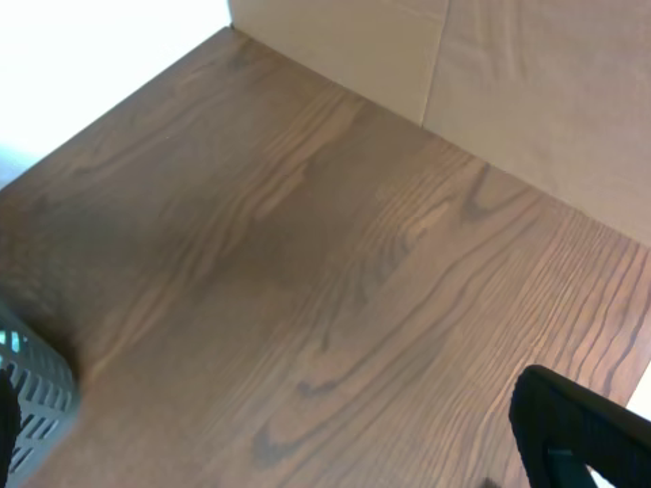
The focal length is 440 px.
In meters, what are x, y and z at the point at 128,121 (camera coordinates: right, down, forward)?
(-0.322, -0.200, 0.689)

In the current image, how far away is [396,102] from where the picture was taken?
0.665 meters

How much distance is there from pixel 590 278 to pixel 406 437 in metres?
0.292

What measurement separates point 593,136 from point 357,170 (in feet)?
0.912

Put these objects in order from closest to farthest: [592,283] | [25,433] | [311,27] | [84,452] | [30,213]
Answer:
[25,433], [84,452], [592,283], [30,213], [311,27]

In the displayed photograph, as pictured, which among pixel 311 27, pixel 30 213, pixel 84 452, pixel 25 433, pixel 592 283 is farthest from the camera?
pixel 311 27

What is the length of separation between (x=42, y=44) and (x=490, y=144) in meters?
0.624

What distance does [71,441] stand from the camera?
45.4 centimetres

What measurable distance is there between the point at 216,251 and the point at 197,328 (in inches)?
4.18

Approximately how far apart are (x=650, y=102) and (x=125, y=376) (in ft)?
2.008

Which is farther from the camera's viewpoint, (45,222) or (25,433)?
(45,222)

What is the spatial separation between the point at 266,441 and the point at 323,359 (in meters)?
0.105

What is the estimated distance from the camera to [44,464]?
443mm

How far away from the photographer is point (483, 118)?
0.585 m

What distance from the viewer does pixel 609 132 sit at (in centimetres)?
49.1

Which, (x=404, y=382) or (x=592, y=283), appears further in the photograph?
(x=592, y=283)

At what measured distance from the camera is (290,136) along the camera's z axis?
2.186 ft

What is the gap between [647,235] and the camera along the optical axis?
21.90 inches

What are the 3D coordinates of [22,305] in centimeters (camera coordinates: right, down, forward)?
(-39.1, 8.0, 53.2)

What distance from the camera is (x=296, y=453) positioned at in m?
0.453

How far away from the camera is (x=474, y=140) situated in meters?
0.623

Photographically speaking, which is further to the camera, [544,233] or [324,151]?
[324,151]

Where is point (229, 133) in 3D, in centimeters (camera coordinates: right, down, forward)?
(-14.9, -17.1, 67.0)
